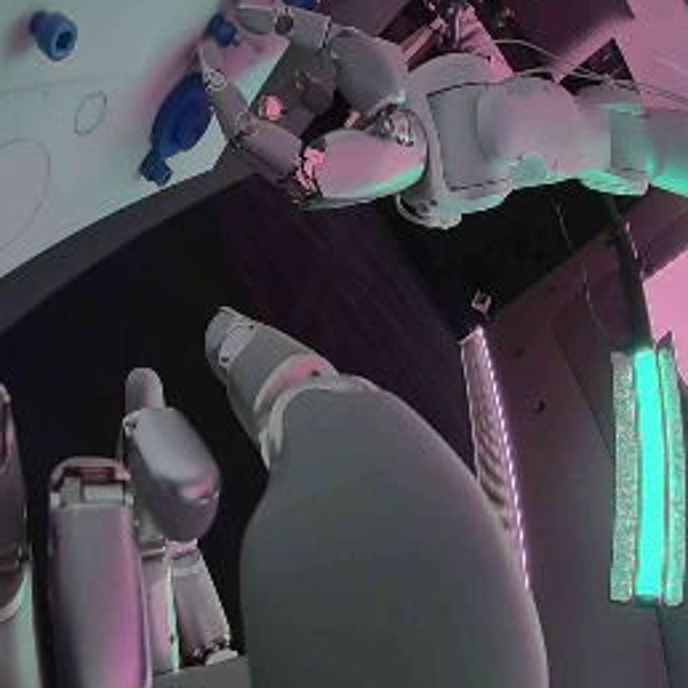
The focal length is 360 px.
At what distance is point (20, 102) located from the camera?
105 mm

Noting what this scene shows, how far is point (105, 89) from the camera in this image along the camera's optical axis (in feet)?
0.51

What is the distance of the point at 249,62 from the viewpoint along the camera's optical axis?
0.990 feet

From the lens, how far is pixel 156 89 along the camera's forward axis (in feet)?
0.66

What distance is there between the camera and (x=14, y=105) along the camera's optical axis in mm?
103

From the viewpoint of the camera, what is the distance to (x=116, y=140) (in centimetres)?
19.6

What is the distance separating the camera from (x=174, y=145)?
250 mm

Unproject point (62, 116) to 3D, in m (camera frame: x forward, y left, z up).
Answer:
(0.137, 0.132, 0.105)

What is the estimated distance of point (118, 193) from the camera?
242mm

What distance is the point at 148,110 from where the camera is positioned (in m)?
0.21
